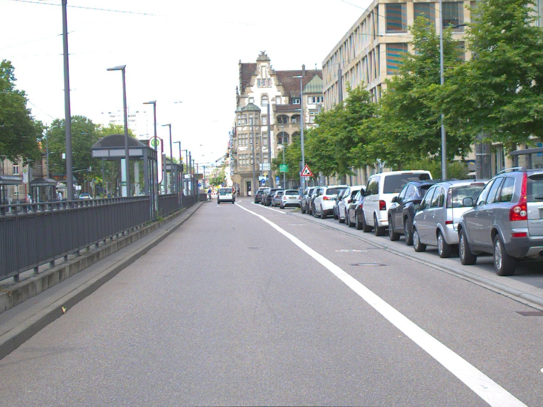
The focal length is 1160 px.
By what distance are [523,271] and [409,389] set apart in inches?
434

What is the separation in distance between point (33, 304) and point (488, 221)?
983 cm

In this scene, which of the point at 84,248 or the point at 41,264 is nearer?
the point at 41,264

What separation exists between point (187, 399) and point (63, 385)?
3.81 feet

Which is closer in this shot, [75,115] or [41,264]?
[41,264]

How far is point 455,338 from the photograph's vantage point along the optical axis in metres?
11.4

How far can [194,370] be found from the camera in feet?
30.4

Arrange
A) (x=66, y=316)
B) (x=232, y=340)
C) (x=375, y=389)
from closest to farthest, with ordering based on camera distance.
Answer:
(x=375, y=389), (x=232, y=340), (x=66, y=316)

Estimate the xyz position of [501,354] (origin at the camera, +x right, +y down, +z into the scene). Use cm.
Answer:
(203, 133, 1027)

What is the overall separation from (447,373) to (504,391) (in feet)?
2.83

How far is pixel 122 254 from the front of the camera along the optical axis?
79.8 feet

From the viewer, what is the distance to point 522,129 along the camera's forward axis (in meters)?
37.2

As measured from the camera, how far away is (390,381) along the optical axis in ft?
28.7

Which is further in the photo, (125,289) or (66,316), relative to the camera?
(125,289)

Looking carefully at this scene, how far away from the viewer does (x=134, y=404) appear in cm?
768

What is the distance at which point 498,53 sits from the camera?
38261 millimetres

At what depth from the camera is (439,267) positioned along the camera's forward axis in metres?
22.4

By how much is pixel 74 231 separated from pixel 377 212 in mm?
20139

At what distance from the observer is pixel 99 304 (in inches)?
579

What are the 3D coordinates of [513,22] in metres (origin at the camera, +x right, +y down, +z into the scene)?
(7.85, -5.83, 37.67)

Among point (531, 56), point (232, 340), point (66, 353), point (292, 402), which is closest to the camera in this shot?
point (292, 402)

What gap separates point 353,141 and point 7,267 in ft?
200

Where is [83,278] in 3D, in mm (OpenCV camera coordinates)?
(-2839, 1125, 17604)
